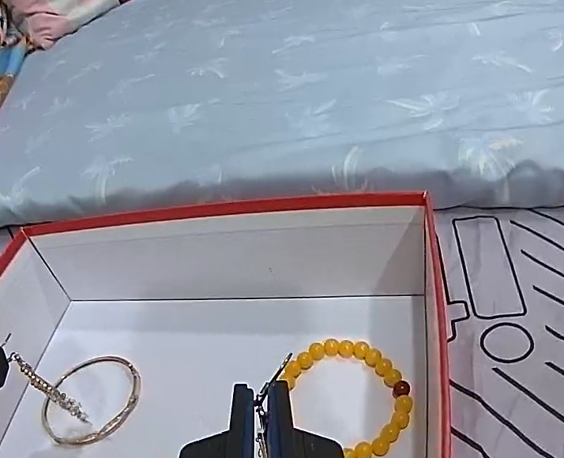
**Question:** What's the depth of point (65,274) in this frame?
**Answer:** Approximately 11.2 inches

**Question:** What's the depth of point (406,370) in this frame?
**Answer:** Approximately 8.4 inches

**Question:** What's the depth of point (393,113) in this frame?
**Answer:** Approximately 12.7 inches

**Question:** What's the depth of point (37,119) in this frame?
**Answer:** Approximately 18.4 inches

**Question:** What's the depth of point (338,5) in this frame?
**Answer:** Approximately 21.7 inches

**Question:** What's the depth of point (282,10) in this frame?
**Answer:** Approximately 22.4 inches

